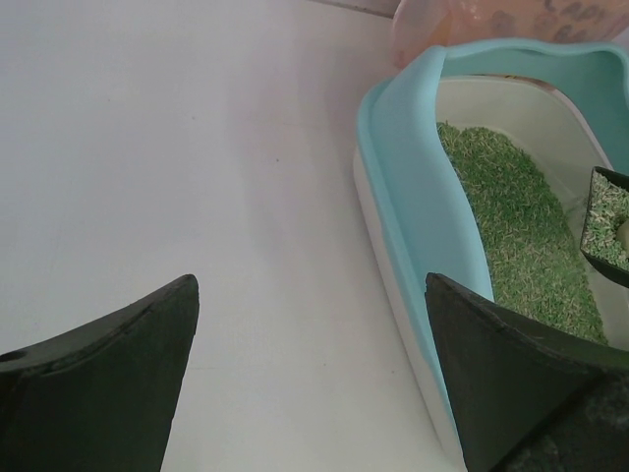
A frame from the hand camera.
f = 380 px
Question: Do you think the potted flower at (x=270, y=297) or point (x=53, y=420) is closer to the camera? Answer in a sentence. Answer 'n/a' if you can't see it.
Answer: n/a

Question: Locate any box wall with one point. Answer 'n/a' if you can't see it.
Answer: (x=418, y=187)

